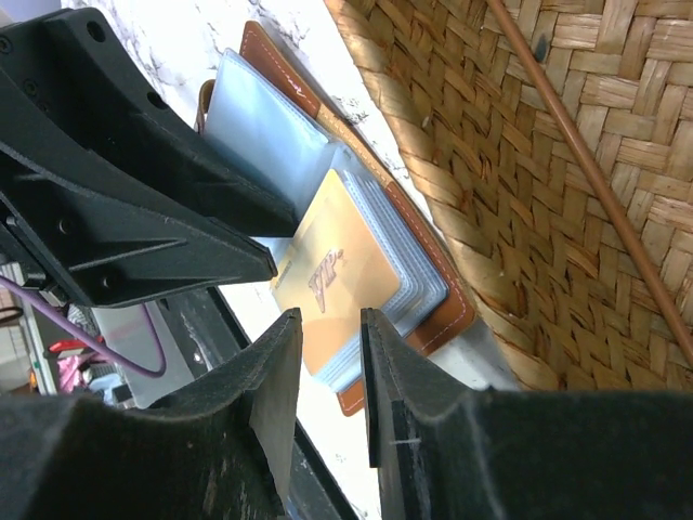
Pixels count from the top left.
- Checking: how far is the surface at <556, 354> from my camera right now?
- 0.068 m
- From the camera, how far is the surface at <567, 115>?
- 0.103 m
- When you look at this photo, can you tell me which of the two, the surface at <432, 310> or the surface at <3, 335>, is positioned farther away from the camera that took it?
- the surface at <3, 335>
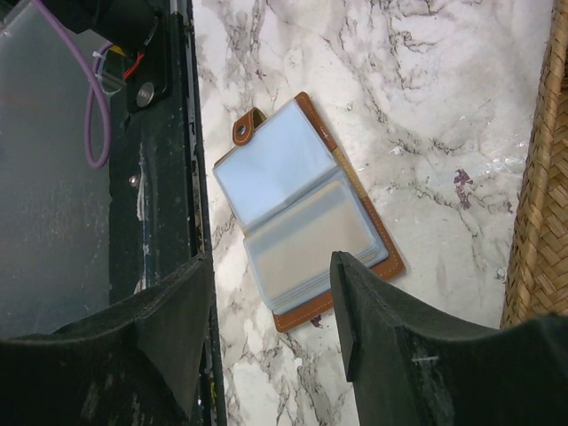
- Checking: how far is the surface at <158, 149> from my camera right now?
- 0.379 m
- From the camera, how far is the surface at <138, 207>?
- 0.372 m
- When you look at this photo, can you tell me which of the two, the surface at <508, 173> or the surface at <224, 280>, is positioned farther away from the camera that took it?
- the surface at <224, 280>
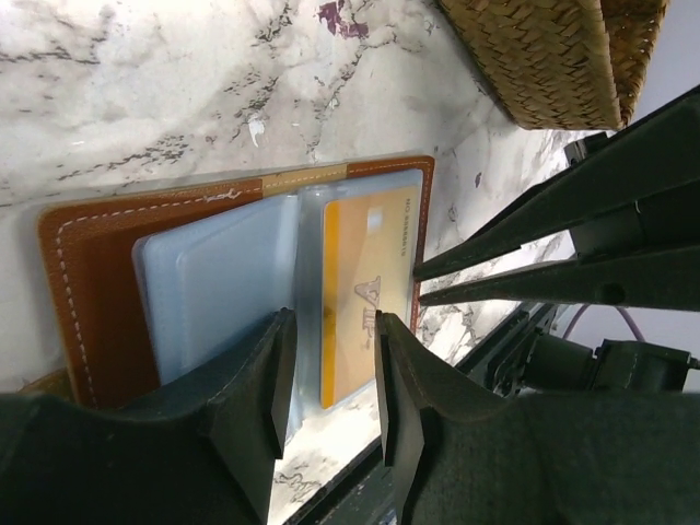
- Checking: how far is the surface at <202, 502> from my camera right now?
- 0.067 m
- From the camera, how far is the surface at <675, 252>?
- 0.126 m
- When you look at this photo, can you tell me which of the two, the surface at <538, 98> or the surface at <575, 186>, is positioned farther away from the camera that took it?
- the surface at <538, 98>
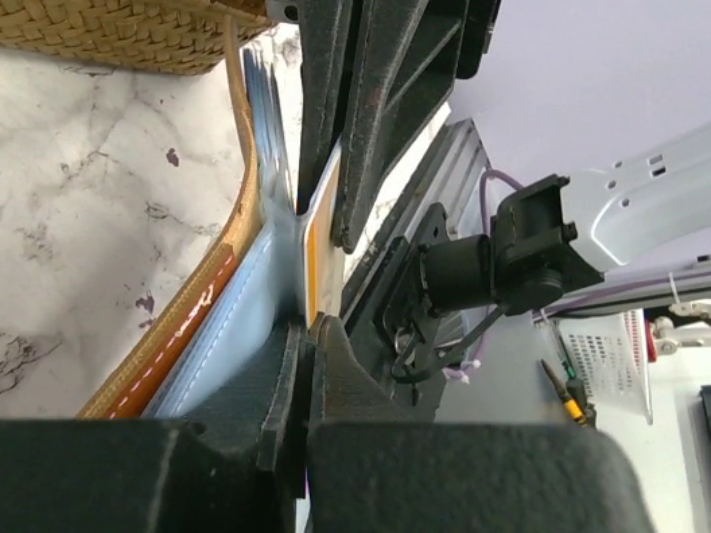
- Checking: how far is the surface at <160, 292> from my camera right now?
- 0.247 m
- From the camera, how far is the surface at <11, 306>?
- 0.189 m
- When you look at this photo, can you tell me which of the two, the surface at <54, 357> or the surface at <700, 450>, is positioned farther away from the camera that took it?
- the surface at <700, 450>
